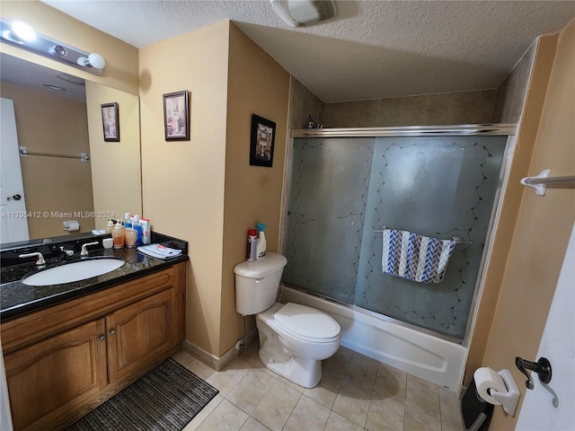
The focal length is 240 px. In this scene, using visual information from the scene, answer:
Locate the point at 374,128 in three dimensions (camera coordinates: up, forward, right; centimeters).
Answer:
(63, 171, 63)

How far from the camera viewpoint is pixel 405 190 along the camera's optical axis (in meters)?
1.68

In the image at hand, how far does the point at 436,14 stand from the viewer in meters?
1.11

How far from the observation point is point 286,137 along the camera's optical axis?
6.36 feet

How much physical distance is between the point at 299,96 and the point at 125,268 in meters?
1.77

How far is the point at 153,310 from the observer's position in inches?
58.7

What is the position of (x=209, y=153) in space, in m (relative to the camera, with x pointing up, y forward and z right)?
(0.38, 1.44, -0.47)

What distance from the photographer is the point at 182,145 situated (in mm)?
1544

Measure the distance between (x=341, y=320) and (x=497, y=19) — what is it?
2.06m

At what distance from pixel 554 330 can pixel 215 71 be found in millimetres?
1814

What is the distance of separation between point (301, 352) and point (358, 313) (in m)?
0.66

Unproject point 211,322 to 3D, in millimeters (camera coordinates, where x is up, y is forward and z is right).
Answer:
(-730, 1615, -516)

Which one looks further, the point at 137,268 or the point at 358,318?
the point at 358,318

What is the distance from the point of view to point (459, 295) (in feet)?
5.20

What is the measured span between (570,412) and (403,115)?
6.84 feet

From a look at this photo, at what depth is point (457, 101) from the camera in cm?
194

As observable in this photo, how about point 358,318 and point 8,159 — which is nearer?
point 8,159

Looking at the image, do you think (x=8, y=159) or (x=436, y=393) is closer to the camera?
(x=8, y=159)

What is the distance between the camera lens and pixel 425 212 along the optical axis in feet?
5.33

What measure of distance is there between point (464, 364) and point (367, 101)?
2.20 m

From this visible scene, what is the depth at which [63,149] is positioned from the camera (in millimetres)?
1445
